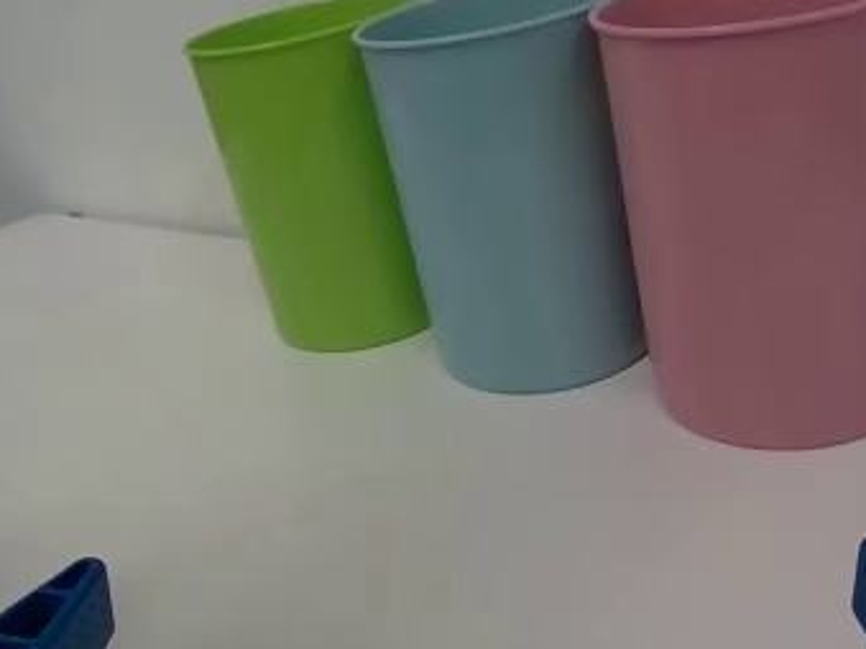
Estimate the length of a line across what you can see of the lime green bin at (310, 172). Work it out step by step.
Real span ≈ 26.2 cm
Opposite edges: (297, 6), (346, 350)
Apparent span = √((346 − 297)² + (350 − 6)²) = 347 px
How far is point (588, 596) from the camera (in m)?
0.444
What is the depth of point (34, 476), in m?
0.630
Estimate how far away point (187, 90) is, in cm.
91.7
